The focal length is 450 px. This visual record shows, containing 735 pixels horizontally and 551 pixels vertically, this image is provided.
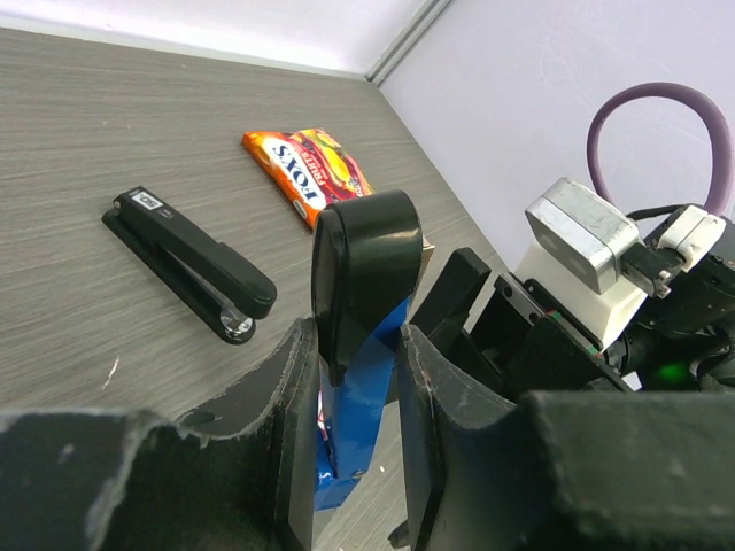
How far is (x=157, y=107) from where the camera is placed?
46.5 cm

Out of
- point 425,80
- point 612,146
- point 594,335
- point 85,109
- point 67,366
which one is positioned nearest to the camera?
point 594,335

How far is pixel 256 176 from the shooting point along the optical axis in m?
0.508

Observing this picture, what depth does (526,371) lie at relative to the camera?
9.00 inches

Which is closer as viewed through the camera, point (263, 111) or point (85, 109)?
point (85, 109)

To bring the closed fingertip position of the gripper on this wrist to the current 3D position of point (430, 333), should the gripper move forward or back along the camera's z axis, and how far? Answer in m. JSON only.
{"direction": "forward", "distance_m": 0.094}

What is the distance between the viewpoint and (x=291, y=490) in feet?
0.268

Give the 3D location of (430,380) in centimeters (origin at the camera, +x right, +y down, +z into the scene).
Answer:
(1.3, 2.1, 9.3)

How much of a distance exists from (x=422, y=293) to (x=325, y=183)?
19.1cm

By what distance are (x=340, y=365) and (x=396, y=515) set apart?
1.021 ft

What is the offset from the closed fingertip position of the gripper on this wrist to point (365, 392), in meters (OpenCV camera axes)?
(0.002, 0.021, 0.006)

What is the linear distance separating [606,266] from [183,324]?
0.303 metres

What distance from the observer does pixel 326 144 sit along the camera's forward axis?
582mm

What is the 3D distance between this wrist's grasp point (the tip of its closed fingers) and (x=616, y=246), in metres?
0.110

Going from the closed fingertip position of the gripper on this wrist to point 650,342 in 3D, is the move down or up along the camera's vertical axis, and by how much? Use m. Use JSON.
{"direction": "down", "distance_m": 0.021}

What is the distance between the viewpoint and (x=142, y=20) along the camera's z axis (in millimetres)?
515

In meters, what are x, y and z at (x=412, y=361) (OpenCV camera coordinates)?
(0.010, 0.020, 0.107)

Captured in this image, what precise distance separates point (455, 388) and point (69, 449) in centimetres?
6.9

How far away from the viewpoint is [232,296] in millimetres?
347

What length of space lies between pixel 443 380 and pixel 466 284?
0.148m

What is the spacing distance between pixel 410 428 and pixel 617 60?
31.16 inches

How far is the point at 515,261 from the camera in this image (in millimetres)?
856

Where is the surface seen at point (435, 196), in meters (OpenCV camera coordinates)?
(0.117, -0.141, 0.786)

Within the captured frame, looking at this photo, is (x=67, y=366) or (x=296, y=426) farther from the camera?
(x=67, y=366)

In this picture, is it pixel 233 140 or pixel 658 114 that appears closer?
pixel 233 140

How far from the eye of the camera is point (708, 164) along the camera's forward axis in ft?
2.174

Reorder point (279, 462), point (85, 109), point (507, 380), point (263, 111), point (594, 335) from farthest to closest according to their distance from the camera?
1. point (263, 111)
2. point (85, 109)
3. point (507, 380)
4. point (594, 335)
5. point (279, 462)
